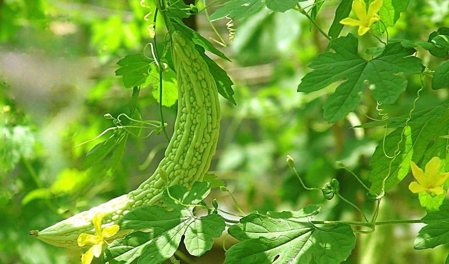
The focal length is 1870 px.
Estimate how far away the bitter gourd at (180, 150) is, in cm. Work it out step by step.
Opposite edges: (193, 43), (50, 244)
True size: about 21.8 cm
Apparent size = sqrt((193 - 50)^2 + (244 - 43)^2) = 247 px
Distance = focal length * true size / apparent size = 1870 * 21.8 / 247 = 165.0 cm
